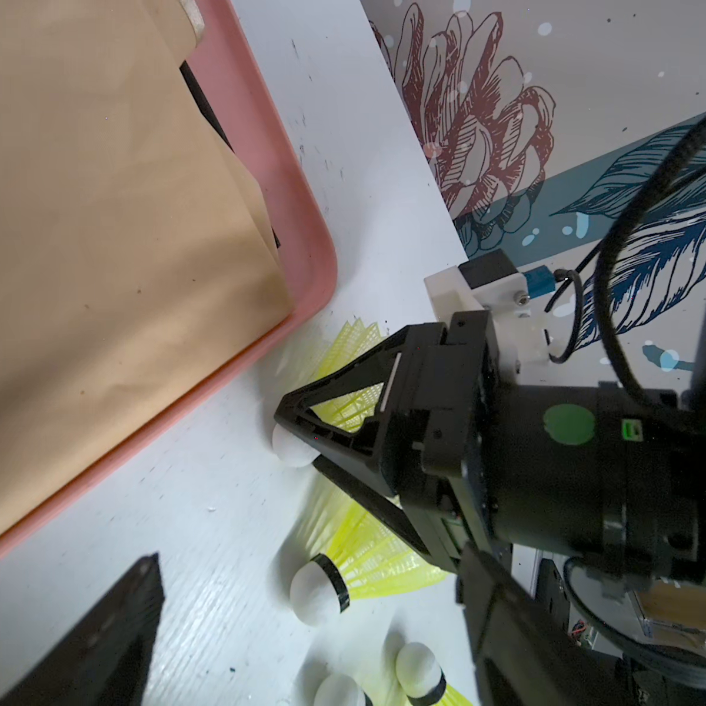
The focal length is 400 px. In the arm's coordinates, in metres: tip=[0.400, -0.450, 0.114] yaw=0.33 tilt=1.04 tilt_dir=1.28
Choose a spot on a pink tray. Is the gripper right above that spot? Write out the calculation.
Pink tray: pixel (301, 256)
Where the gripper would land: (152, 534)
Gap right in the picture ≈ 0.069 m
Gap up in the picture ≈ 0.140 m
Picture right, in the arm's axes = (cos(yaw), sin(yaw)) = (cos(0.33), sin(0.33)) = (0.946, 0.324)
Picture up, in the arm's axes = (-sin(yaw), cos(yaw)) = (-0.324, 0.946)
Move = gap right × picture right + gap up × picture up = 0.069 × (0.946, 0.324) + 0.140 × (-0.324, 0.946) = (0.020, 0.155) m
Target = tip + move = (0.400, -0.450) + (0.020, 0.155) = (0.420, -0.295) m
Length of the move = √(0.020² + 0.155²) = 0.156 m
Lined up (within 0.02 m)? 0.156 ≥ 0.02, so no
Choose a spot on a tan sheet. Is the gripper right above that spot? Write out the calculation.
Tan sheet: pixel (2, 245)
Where the gripper would land: (152, 534)
Gap right in the picture ≈ -0.068 m
Gap up in the picture ≈ 0.089 m
Picture right, in the arm's axes = (cos(yaw), sin(yaw)) = (cos(0.33), sin(0.33)) = (0.946, 0.324)
Picture up, in the arm's axes = (-sin(yaw), cos(yaw)) = (-0.324, 0.946)
Move = gap right × picture right + gap up × picture up = -0.068 × (0.946, 0.324) + 0.089 × (-0.324, 0.946) = (-0.093, 0.062) m
Target = tip + move = (0.400, -0.450) + (-0.093, 0.062) = (0.307, -0.388) m
Length of the move = √((-0.093)² + 0.062²) = 0.112 m
Lined up (within 0.02 m)? 0.112 ≥ 0.02, so no
